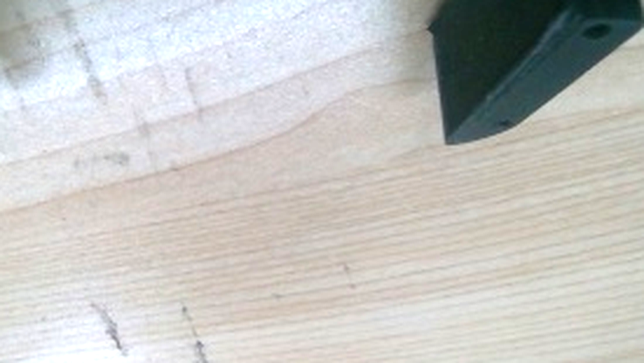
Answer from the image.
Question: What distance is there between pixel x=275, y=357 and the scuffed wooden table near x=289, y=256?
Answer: 35mm

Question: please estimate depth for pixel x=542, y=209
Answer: 126mm

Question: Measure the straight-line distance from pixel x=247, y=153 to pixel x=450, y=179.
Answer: 46mm

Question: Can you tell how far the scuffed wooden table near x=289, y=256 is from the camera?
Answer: 125mm

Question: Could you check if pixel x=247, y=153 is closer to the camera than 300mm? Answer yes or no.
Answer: Yes

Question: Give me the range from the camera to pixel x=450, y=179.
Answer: 119mm

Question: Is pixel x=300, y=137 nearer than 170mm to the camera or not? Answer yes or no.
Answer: Yes

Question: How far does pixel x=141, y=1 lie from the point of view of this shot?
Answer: 91mm

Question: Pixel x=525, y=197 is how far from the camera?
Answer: 124mm

